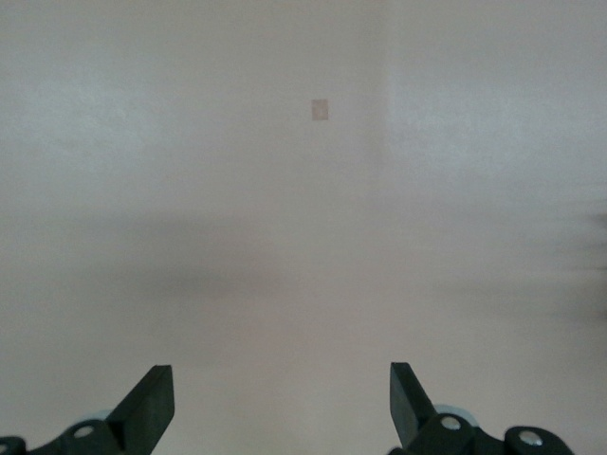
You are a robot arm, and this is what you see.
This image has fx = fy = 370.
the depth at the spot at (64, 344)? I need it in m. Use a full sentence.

In this image, the depth of the spot at (64, 344) is roughly 0.611 m.

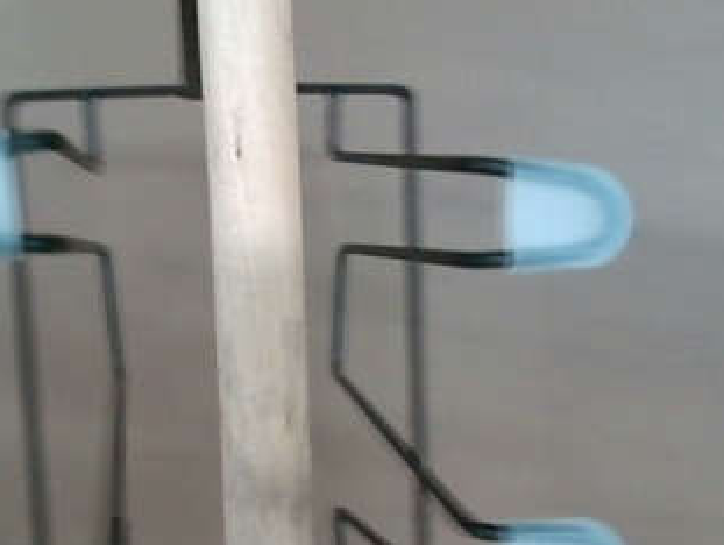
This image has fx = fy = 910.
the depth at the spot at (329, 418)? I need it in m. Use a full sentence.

In this image, the depth of the spot at (329, 418) is roughly 0.427 m.

